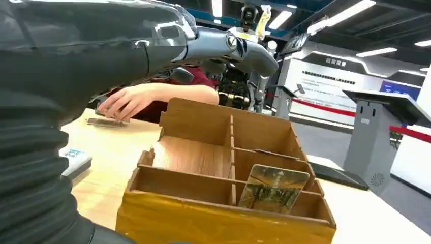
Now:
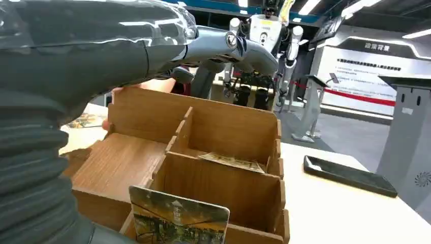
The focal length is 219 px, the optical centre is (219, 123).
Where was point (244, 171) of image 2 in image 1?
[286, 158]
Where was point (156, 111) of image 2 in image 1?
[202, 118]
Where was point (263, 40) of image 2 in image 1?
hidden
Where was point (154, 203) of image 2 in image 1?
[266, 174]
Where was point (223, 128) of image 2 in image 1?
[254, 132]
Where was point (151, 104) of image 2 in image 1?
[198, 112]
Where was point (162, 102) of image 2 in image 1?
[204, 111]
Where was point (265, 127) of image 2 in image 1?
[283, 130]
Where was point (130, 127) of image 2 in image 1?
[178, 130]
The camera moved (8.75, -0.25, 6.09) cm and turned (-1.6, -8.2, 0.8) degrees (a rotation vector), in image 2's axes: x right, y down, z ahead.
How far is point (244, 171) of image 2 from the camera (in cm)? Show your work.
Match in image 1: (286, 158)
Lens distortion: small
Without the rotation = (286, 158) rotated by (1.6, 8.2, -0.8) degrees = (322, 152)
Disparity in x = 322 - 244 = 78 px
Pixels from centre = 322 - 219 = 103 px
Depth = (focal length * move right - pixels from centre * move ahead) / disparity = (219 * 8.75 - 103 * 6.09) / 78 = (1916.25 - 627.27) / 78 = 1288.98 / 78 = 16.5 cm
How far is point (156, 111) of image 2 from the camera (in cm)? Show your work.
Match in image 1: (202, 118)
Lens distortion: small
Without the rotation = (202, 118) rotated by (1.6, 8.2, -0.8) degrees = (233, 112)
Disparity in x = 233 - 156 = 77 px
Pixels from centre = 233 - 219 = 14 px
Depth = (focal length * move right - pixels from centre * move ahead) / disparity = (219 * 8.75 - 14 * 6.09) / 77 = (1916.25 - 85.26) / 77 = 1830.99 / 77 = 23.8 cm
